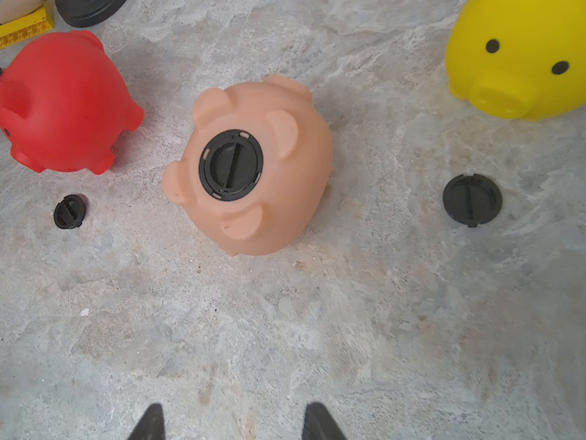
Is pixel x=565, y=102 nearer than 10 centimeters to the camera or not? No
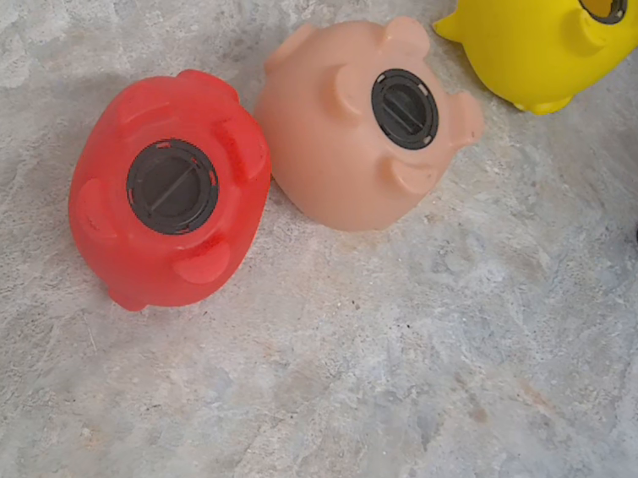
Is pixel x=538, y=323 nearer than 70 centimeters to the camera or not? Yes
